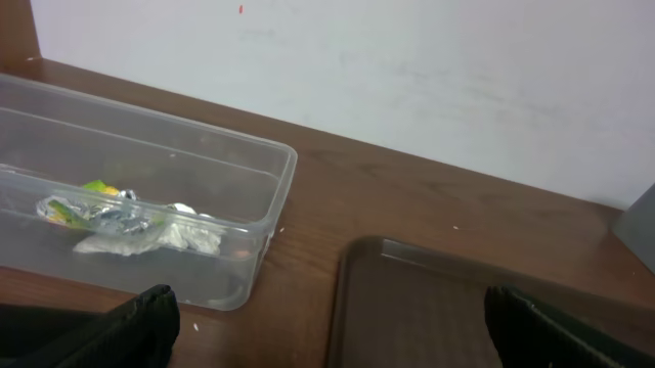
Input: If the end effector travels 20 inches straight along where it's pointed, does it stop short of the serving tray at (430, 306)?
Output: no
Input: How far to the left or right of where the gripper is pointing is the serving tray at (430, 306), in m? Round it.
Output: right by 0.10 meters
